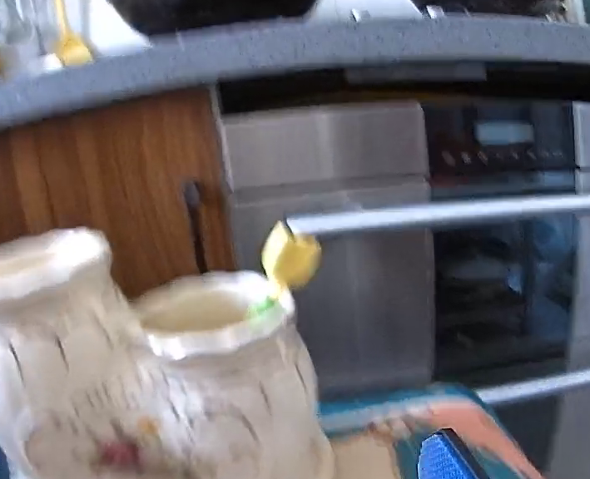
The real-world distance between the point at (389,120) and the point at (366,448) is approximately 32.1 cm.
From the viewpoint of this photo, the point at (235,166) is 49.6 cm away.
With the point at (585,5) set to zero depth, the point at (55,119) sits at -41.7 cm.
